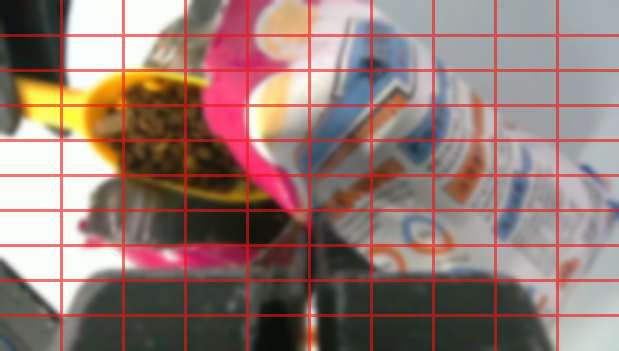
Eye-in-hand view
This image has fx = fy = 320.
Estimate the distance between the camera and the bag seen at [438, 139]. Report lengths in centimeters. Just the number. 13.5
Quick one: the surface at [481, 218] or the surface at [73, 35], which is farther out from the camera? surface at [73, 35]
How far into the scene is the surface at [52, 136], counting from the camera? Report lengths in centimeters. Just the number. 37.5
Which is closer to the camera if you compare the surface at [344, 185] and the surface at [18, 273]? surface at [344, 185]
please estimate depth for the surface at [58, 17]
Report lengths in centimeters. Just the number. 19.9
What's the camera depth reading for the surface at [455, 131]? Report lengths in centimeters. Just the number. 13.9
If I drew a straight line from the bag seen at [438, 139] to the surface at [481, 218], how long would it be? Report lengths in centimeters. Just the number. 5.0
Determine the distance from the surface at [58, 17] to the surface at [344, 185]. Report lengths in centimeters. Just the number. 21.4
